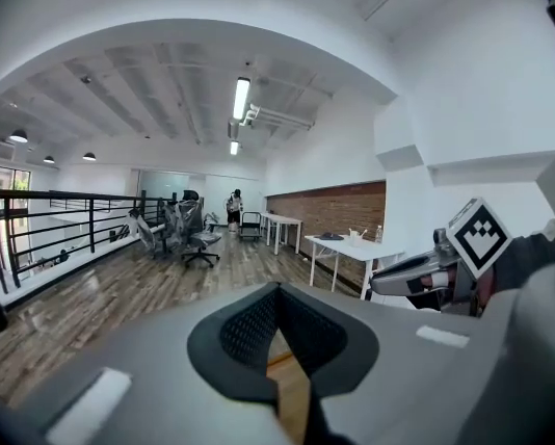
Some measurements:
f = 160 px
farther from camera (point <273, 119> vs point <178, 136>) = point <178, 136>
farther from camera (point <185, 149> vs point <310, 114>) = point <185, 149>
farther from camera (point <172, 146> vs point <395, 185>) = point <172, 146>
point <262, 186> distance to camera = 5.77 metres
